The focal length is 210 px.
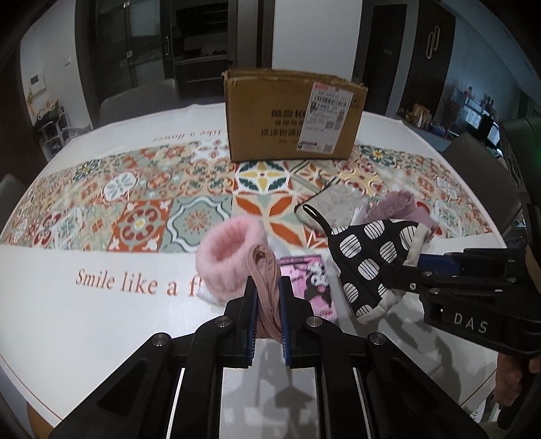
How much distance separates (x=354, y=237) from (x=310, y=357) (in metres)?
0.118

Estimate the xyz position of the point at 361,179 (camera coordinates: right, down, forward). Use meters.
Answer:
(0.167, -0.090, 0.339)

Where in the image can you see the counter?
(85, 321)

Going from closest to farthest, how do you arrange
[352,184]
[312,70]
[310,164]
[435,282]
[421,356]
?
[435,282] → [421,356] → [352,184] → [310,164] → [312,70]

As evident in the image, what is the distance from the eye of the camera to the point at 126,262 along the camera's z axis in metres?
0.217

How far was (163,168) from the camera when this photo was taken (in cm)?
34.4

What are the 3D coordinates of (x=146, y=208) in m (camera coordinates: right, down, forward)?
(-0.184, -0.032, 0.276)

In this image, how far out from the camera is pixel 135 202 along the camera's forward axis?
285 mm

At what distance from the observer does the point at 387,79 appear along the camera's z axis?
1.964 meters

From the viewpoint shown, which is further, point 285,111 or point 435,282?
point 285,111

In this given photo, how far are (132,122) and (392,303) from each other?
2.713 ft

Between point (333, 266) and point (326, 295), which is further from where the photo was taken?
point (333, 266)

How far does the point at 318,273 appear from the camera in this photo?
0.629 ft

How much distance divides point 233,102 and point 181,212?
6.92 inches

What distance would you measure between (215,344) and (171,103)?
0.795 metres

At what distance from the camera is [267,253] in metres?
0.120

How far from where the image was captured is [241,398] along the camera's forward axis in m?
0.138

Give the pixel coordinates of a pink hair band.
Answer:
[265, 270]

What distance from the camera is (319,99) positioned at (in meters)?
0.270
